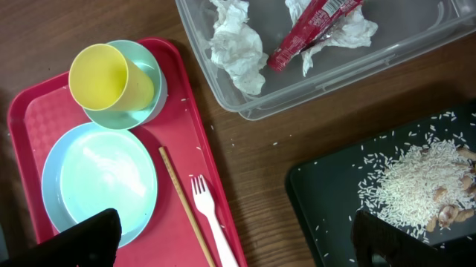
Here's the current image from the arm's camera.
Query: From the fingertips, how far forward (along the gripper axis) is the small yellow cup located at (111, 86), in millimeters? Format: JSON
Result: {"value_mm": 237}
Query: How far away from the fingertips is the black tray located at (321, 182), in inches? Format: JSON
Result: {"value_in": 9.7}
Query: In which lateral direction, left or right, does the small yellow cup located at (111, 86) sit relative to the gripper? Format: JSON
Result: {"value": "left"}
